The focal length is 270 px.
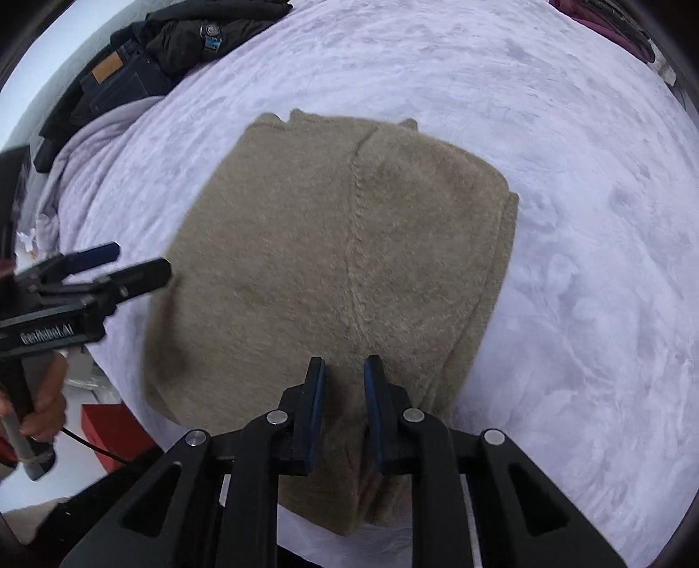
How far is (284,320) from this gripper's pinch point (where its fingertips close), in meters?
0.044

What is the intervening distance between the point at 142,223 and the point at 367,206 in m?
0.349

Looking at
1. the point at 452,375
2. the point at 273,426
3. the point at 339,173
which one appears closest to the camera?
the point at 273,426

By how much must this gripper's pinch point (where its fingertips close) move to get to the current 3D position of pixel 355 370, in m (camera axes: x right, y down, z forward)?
(0.005, -0.001, 0.000)

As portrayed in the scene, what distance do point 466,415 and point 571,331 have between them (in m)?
0.096

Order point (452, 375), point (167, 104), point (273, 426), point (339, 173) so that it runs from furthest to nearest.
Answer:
point (167, 104) → point (339, 173) → point (452, 375) → point (273, 426)

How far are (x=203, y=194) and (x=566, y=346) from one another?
0.295m

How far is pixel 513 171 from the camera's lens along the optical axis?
17.7 cm

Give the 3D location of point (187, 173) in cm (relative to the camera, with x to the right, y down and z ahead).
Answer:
(-21.4, -17.1, 29.4)

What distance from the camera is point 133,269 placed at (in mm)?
118

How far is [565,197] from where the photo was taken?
15.9 centimetres

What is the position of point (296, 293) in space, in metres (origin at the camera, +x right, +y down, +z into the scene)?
(-0.025, -0.002, 0.144)

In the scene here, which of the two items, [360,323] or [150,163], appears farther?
[150,163]

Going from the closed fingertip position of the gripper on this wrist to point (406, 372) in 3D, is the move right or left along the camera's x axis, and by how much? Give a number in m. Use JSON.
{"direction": "right", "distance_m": 0.029}

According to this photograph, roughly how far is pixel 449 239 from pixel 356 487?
13.9cm

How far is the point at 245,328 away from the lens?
0.147m

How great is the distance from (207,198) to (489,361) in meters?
0.235

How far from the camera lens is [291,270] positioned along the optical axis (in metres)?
0.147

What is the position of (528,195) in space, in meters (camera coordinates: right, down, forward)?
(0.149, -0.083, 0.169)

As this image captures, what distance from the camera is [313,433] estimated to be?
0.248 feet

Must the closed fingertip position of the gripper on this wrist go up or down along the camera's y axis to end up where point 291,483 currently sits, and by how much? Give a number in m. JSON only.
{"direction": "down", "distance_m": 0.061}

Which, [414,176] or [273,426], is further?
[414,176]

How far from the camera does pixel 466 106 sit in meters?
0.201

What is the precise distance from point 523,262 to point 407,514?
189 mm

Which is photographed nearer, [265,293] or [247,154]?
[265,293]

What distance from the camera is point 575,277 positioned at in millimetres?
144

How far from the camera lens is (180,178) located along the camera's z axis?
0.973 feet
